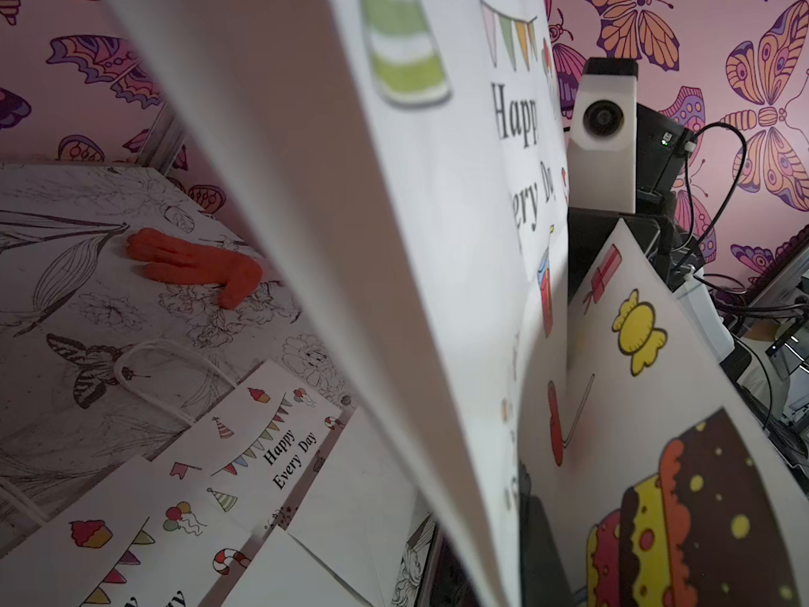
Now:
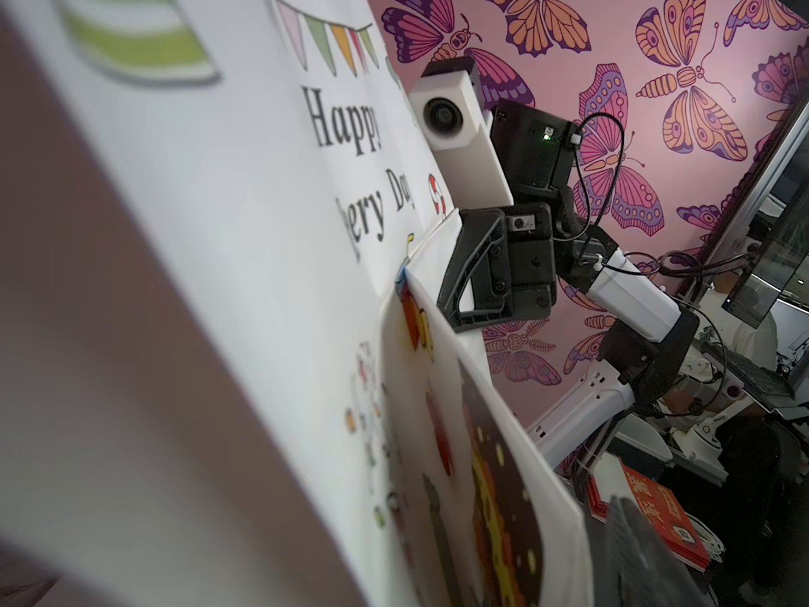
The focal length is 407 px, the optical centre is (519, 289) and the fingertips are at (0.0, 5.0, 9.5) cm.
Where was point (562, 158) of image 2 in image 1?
[671, 164]
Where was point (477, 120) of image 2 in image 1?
[633, 126]
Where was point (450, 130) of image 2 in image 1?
[606, 132]
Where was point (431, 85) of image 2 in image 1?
[599, 86]
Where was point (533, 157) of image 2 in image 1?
[646, 160]
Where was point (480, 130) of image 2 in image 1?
[631, 136]
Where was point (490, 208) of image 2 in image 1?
[608, 211]
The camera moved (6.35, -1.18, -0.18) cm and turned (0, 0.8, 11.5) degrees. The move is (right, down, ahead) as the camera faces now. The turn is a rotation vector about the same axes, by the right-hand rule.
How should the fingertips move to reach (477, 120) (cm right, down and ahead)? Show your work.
In image 1: (633, 126)
Lens distortion: small
With the camera's turn undone = (633, 126) rotated by (0, -0.8, -11.5) degrees = (592, 108)
Shift in x = 592 − 477 = 115 px
Pixels from centre = 592 − 519 = 73 px
Depth = (focal length × move right − pixels from centre × move ahead) / shift = (407 × 6.35 − 73 × (-0.18)) / 115 = (2584.45 − (-13.14)) / 115 = 2597.59 / 115 = 22.6 cm
Right of the camera ≈ -2.3 cm
Down from the camera ≈ -8.8 cm
Offset = (right, down, depth) − fingertips = (-2.3, -8.8, 22.6) − (0.0, 5.0, 9.5) = (-2.3, -13.8, 13.1) cm
Is that point where the fingertips would close? no
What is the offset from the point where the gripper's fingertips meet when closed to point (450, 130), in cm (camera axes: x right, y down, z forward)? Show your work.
In image 1: (606, 132)
Lens distortion: small
With the camera's turn undone = (606, 132) rotated by (0, -0.8, -11.5) degrees = (567, 119)
Shift in x = 567 − 450 = 117 px
Pixels from centre = 567 − 519 = 48 px
Depth = (focal length × move right − pixels from centre × move ahead) / shift = (407 × 6.35 − 48 × (-0.18)) / 117 = (2584.45 − (-8.64)) / 117 = 2593.09 / 117 = 22.2 cm
Right of the camera ≈ -3.7 cm
Down from the camera ≈ -8.1 cm
Offset = (right, down, depth) − fingertips = (-3.7, -8.1, 22.2) − (0.0, 5.0, 9.5) = (-3.7, -13.1, 12.7) cm
Is that point where the fingertips would close? no
